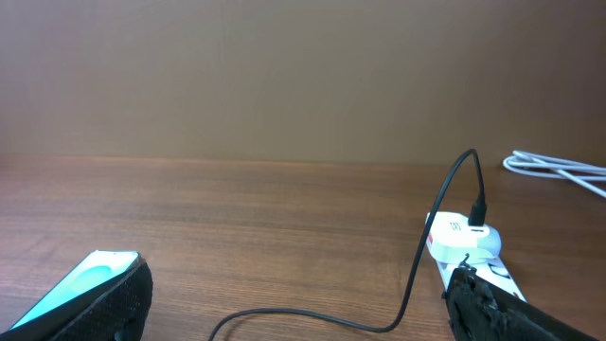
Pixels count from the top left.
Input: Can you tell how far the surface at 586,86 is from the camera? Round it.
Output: 53 cm
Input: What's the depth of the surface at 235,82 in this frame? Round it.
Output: 60 cm
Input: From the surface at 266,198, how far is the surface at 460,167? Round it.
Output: 39 cm
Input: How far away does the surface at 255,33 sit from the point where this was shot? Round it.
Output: 55 cm
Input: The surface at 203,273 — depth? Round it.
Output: 36 cm
